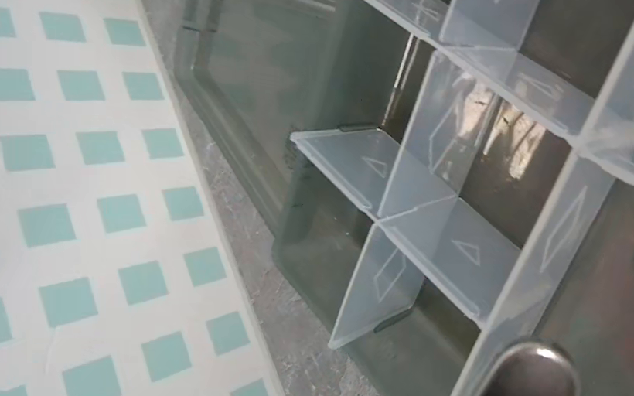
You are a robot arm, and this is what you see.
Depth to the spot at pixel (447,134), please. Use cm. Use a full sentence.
The spot at pixel (447,134) sits 23.3 cm from the camera.
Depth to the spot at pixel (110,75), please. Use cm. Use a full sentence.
The spot at pixel (110,75) sits 57.4 cm from the camera.
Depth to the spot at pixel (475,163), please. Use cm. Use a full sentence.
The spot at pixel (475,163) sits 23.8 cm from the camera.
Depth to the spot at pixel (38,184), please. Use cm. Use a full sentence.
The spot at pixel (38,184) sits 50.2 cm from the camera.
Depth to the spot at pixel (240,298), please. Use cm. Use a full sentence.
The spot at pixel (240,298) sits 53.2 cm from the camera.
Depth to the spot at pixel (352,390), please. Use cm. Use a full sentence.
The spot at pixel (352,390) sits 34.8 cm from the camera.
